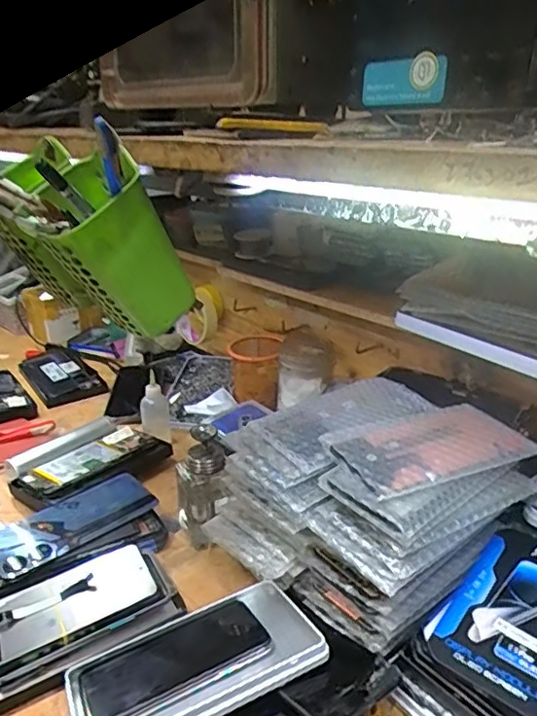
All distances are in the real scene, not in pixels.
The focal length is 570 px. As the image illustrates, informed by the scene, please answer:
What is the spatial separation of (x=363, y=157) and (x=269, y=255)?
1.679 ft

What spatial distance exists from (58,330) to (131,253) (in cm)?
72.7

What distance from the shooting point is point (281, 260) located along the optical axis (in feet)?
2.500

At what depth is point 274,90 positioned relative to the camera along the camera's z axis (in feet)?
1.291

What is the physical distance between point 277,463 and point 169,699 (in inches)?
7.40

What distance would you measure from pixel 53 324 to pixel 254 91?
771 millimetres

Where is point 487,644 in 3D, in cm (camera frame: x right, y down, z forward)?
(15.8, 20.7, 41.5)

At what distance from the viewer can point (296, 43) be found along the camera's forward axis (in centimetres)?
37.9

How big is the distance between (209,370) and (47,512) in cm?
37.3

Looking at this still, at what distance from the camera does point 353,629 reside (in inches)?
18.08

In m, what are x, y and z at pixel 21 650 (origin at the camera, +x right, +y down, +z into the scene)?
(-0.190, 0.225, 0.443)

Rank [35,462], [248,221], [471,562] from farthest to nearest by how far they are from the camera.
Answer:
1. [248,221]
2. [35,462]
3. [471,562]

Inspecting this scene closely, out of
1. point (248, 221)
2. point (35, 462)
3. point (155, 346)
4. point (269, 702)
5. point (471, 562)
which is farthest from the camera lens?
point (155, 346)

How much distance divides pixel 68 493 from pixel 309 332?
1.218ft

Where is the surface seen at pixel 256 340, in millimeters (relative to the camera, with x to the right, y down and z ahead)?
(-18, -27, 856)

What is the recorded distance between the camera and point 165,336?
98.5 cm

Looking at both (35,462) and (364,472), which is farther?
(35,462)

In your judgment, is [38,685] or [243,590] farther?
[243,590]

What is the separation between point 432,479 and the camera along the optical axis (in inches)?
17.51

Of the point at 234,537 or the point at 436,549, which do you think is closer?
the point at 436,549

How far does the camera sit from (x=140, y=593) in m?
0.492

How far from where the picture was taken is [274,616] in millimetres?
488

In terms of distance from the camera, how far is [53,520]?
575 millimetres
